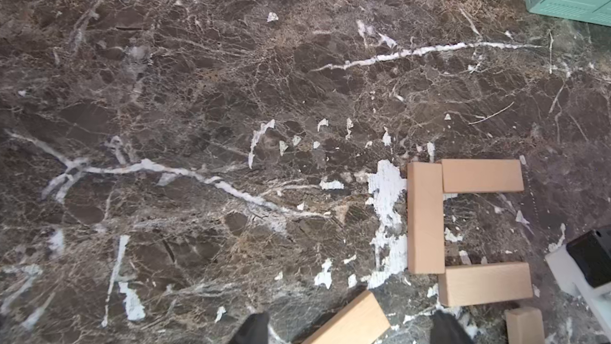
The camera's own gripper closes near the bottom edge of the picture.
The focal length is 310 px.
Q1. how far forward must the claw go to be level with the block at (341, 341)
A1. 9 centimeters.

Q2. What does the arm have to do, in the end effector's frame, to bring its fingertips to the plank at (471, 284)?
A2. The hand-frame displacement from the fingertips to the plank at (471, 284) is 10 centimeters to the right, 13 centimeters down and 13 centimeters forward.

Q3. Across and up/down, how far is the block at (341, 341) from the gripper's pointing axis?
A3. The gripper should go 1 centimeter to the left and 14 centimeters down.

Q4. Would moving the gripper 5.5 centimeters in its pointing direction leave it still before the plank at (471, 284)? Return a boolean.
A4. true

